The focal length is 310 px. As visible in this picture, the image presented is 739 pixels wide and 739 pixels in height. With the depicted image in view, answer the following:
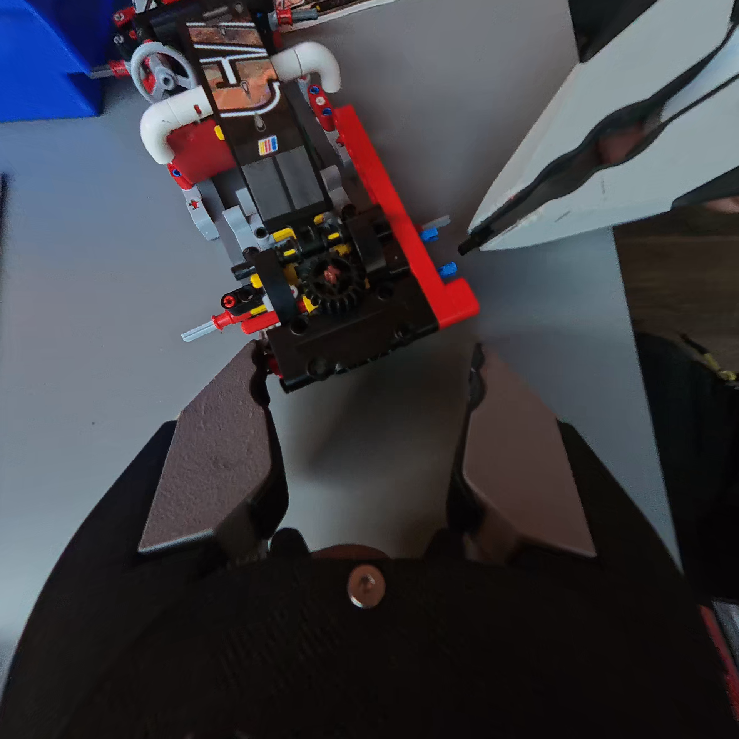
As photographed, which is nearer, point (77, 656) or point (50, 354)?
point (77, 656)

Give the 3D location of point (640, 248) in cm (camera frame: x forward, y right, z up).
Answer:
(90.4, 79.0, 35.2)

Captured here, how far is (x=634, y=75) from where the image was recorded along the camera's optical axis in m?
0.107

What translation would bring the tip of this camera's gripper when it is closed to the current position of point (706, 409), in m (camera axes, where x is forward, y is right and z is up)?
(0.099, 0.274, -0.047)

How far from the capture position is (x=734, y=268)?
88.7cm

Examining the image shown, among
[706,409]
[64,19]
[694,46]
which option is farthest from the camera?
[706,409]

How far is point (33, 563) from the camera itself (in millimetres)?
136

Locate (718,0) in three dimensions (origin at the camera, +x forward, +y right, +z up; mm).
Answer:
(98, 111, 117)

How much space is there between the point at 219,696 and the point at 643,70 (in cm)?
19.5

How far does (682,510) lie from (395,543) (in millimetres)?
245

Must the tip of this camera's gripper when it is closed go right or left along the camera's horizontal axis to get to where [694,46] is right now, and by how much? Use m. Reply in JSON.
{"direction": "right", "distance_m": 0.107}

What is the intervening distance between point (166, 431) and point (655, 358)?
0.359 metres

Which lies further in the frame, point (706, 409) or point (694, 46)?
point (706, 409)

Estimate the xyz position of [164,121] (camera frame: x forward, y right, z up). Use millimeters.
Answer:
(115, -76, 92)

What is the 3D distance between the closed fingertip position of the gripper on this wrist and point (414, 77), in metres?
0.168

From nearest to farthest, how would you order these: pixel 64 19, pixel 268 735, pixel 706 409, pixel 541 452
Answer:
1. pixel 268 735
2. pixel 541 452
3. pixel 64 19
4. pixel 706 409

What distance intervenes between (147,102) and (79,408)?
0.183 m

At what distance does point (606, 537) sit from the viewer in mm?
60

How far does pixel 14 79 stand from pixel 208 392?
8.54 inches

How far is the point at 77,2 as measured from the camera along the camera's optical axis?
0.154m

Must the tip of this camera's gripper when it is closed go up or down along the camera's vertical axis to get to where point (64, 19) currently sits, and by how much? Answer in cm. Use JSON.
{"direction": "up", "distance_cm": 15.0}

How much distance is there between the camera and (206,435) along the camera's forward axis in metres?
0.082

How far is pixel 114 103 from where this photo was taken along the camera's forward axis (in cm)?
18.7

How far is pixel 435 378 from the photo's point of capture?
150mm

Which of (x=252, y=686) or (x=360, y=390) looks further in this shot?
(x=360, y=390)

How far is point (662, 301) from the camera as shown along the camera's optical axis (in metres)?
0.868

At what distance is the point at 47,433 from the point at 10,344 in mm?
52
